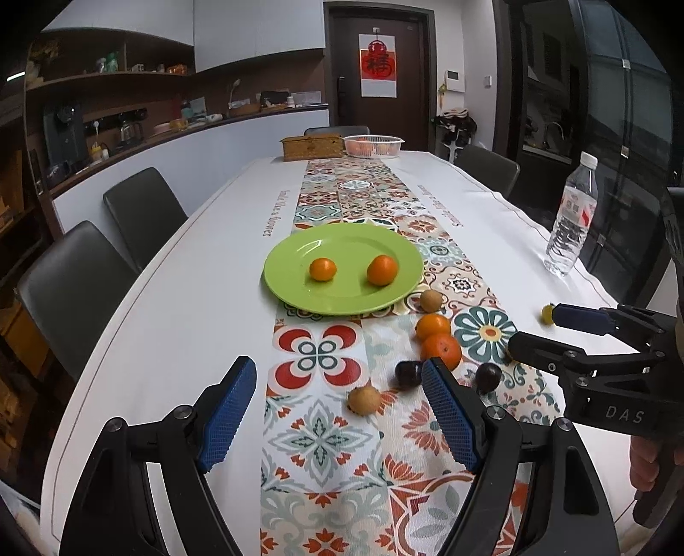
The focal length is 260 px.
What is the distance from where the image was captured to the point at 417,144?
221.9 centimetres

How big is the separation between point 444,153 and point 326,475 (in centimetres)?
246.4

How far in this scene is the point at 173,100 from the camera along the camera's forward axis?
145.7 centimetres

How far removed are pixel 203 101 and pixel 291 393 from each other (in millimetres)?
2505

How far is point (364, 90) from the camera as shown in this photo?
1881 millimetres

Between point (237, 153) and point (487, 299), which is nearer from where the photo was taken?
point (487, 299)

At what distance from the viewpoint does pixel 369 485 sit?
0.161 metres

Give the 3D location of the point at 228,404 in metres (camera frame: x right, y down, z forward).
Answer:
(-0.040, 0.041, 0.084)

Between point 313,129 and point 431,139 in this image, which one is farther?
point 431,139

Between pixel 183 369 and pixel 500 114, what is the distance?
2.229 m

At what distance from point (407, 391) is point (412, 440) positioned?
48mm

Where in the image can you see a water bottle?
(572, 216)

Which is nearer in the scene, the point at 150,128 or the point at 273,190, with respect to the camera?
the point at 273,190

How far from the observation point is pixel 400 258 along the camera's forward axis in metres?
0.370

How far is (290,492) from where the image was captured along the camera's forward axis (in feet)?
0.516

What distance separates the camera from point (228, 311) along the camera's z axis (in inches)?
12.56

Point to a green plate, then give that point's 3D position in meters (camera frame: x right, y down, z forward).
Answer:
(295, 295), at (-0.052, 0.006, 0.311)

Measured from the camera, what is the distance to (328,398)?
22.4cm

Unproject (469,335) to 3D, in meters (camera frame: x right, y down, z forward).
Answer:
(0.148, 0.051, 0.269)

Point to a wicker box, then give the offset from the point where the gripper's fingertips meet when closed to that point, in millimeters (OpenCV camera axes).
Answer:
(312, 146), offset (-110, -635, 849)
